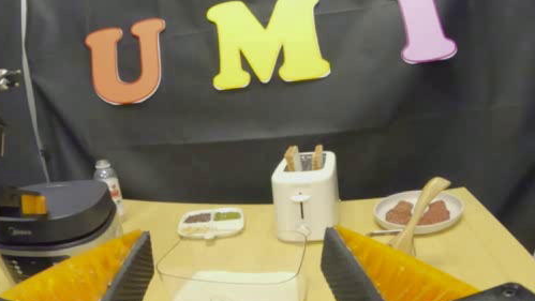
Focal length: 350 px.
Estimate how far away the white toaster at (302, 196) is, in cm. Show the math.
Physical size ≈ 12.7 cm
Edges: (273, 199), (338, 194)
Size in the image = √((338 - 273)² + (199 - 194)²) = 65 px
Depth = focal length · physical size / size in the image = 350 · 12.7 / 65 = 68.4 cm
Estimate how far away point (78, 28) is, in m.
1.193
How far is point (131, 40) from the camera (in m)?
1.143
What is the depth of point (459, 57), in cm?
85.1
